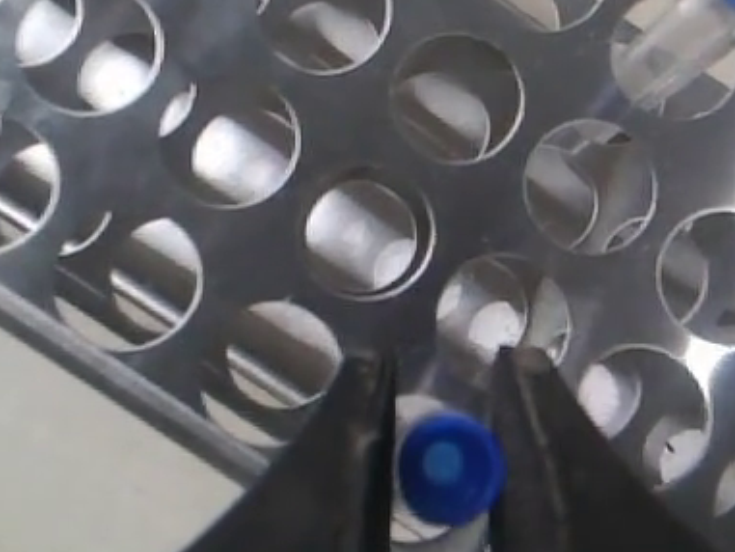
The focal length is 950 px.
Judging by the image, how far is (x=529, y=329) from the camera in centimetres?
16.2

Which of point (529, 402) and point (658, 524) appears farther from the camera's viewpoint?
point (529, 402)

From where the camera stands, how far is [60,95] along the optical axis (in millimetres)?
157

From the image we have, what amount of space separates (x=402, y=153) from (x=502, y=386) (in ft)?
0.18

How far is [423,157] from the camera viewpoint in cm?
15.3

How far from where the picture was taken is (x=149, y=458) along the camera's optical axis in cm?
23.8

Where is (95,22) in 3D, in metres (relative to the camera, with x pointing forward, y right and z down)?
(0.155, -0.044, -0.041)

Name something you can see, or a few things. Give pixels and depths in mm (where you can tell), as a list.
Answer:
- blue-capped tube (448, 468)
- rack (68, 303): 155 mm

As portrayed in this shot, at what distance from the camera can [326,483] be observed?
0.286 feet

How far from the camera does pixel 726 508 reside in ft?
0.50

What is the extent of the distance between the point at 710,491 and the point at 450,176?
0.211ft

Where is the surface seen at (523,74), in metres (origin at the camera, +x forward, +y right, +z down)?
(0.152, 0.025, -0.033)

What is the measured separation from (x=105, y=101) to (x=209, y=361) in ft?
0.15

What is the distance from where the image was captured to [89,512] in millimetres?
239

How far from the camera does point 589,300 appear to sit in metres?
0.15

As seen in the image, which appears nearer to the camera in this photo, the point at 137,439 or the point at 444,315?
the point at 444,315

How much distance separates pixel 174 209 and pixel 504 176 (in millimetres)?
53

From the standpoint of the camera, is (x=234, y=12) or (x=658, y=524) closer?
(x=658, y=524)
